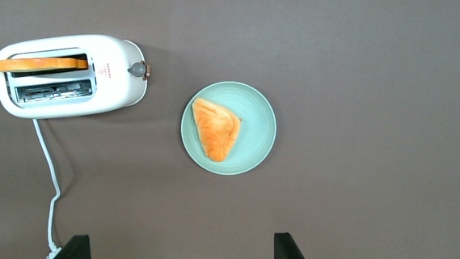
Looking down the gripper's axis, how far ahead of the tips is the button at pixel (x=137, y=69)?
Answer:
38.0 cm
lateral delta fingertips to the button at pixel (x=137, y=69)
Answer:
Left: 10.4 cm
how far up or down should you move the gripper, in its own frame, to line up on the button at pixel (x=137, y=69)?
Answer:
Up: 9.6 cm
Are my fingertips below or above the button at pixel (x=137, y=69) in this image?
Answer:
Below
